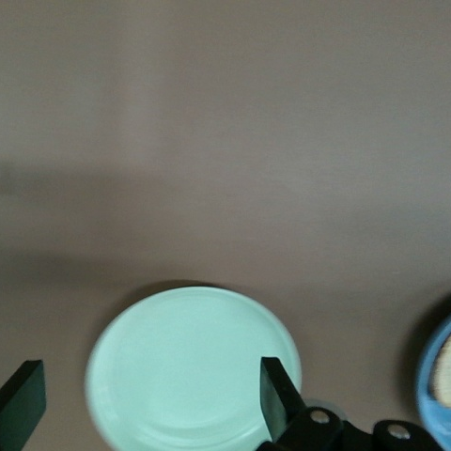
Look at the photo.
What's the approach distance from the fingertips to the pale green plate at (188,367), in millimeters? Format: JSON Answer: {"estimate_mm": 188}
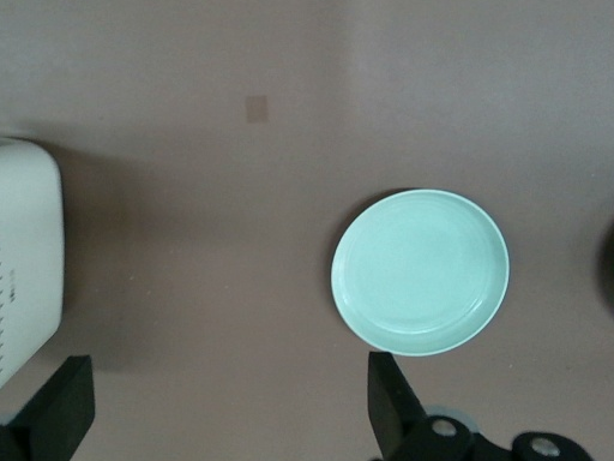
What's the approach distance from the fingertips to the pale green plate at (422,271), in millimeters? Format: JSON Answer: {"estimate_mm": 370}
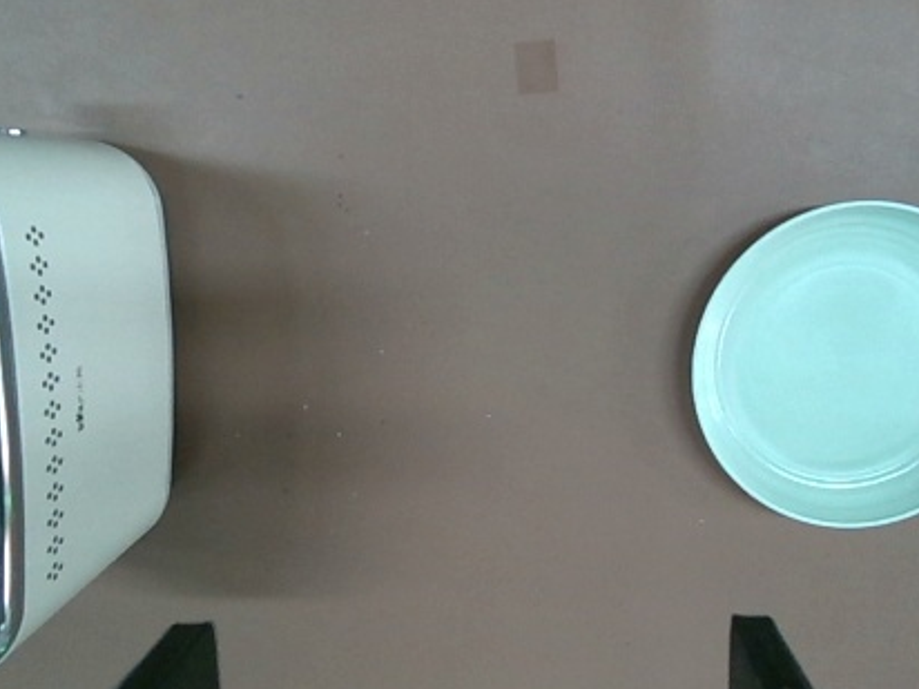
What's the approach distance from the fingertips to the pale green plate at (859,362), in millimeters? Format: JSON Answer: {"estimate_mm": 364}
